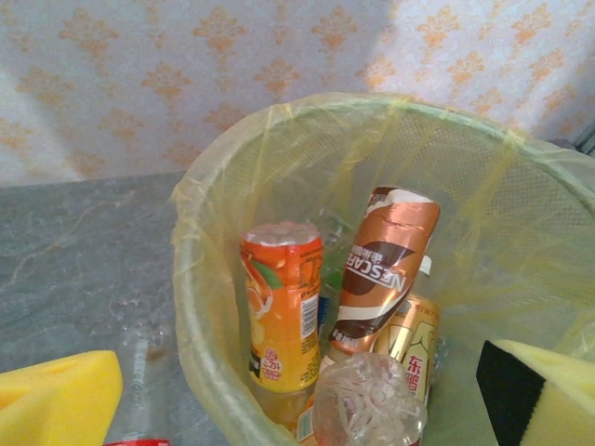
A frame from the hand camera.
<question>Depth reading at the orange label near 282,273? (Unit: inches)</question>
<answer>That's 10.3 inches.</answer>
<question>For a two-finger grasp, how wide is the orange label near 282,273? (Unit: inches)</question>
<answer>2.0 inches or so.</answer>
